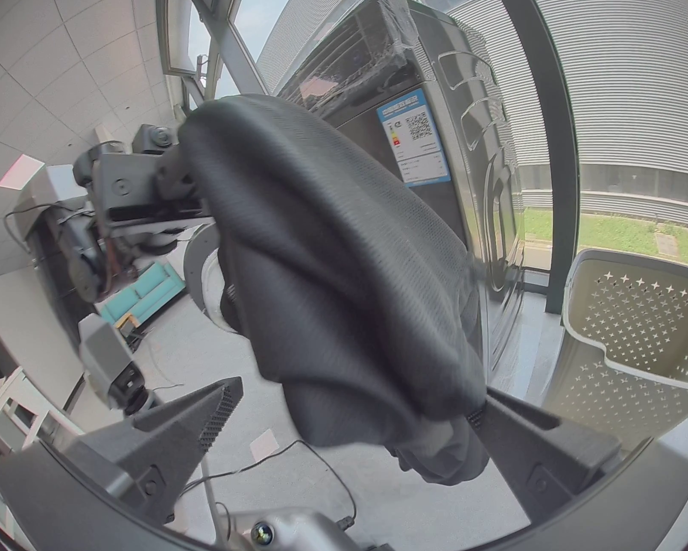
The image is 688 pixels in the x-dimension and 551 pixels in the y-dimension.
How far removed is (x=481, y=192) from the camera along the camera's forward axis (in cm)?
27.7

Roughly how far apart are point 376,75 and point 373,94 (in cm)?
2.5

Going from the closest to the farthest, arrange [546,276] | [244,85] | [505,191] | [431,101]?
[431,101] → [505,191] → [546,276] → [244,85]

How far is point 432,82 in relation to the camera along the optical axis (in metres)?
0.179

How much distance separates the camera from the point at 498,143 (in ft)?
1.040

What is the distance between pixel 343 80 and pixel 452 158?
16.6 centimetres

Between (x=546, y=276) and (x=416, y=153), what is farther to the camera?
(x=546, y=276)

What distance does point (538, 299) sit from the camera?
636 millimetres

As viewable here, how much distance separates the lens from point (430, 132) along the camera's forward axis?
0.675 ft

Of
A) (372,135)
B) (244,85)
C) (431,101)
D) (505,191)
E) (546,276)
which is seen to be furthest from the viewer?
(244,85)

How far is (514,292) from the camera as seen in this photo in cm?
51.2

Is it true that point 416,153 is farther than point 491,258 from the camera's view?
No

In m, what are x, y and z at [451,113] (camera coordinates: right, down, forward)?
(0.125, -0.187, 0.205)

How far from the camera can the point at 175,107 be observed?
280.8 cm

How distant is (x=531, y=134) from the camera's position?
0.392 meters

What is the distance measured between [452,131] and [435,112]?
0.033 metres

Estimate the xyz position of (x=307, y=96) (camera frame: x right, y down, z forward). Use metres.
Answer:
(-0.057, -0.273, 0.278)

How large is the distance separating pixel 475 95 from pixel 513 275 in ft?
1.403

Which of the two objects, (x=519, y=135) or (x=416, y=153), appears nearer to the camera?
(x=416, y=153)

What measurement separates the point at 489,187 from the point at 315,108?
29.4 centimetres

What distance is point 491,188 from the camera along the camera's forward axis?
0.303m

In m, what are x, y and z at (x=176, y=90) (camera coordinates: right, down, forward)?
(-2.750, -2.965, 2.362)

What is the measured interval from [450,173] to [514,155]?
37.0cm
